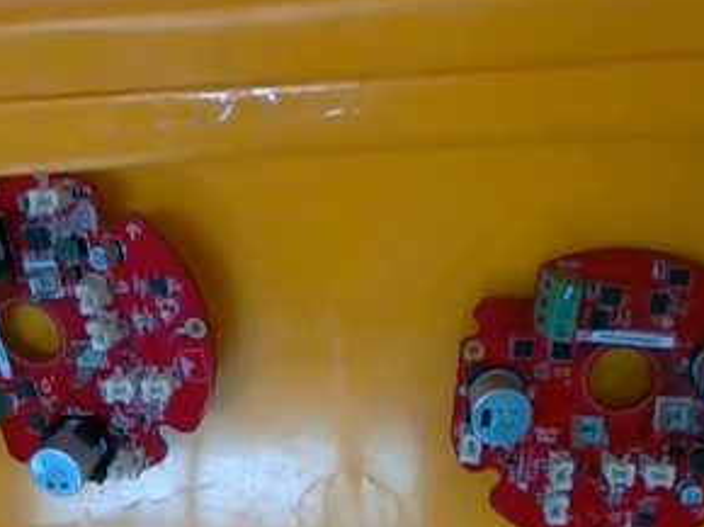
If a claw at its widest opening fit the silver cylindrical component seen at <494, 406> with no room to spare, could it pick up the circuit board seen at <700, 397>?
no
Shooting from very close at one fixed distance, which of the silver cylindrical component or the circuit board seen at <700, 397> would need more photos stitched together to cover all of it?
the circuit board
